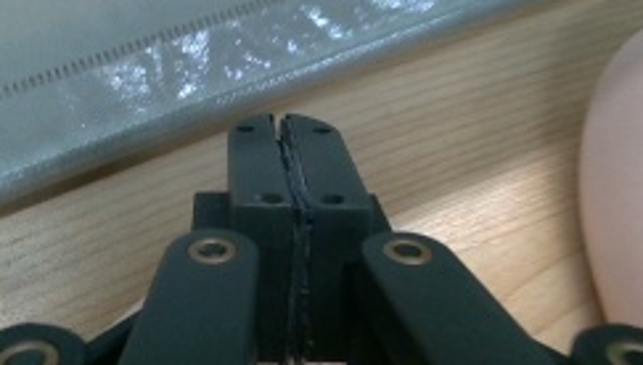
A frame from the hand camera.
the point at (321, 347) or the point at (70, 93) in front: the point at (321, 347)
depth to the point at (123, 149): 14.0 cm
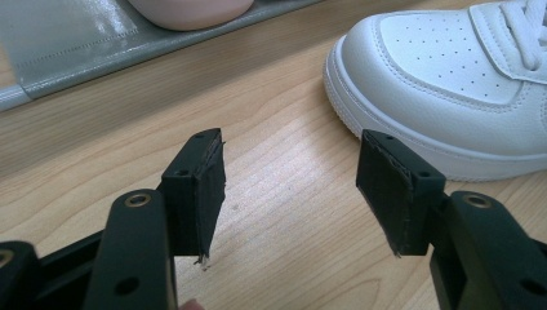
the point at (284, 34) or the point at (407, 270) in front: the point at (407, 270)
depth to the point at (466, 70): 14.9 cm
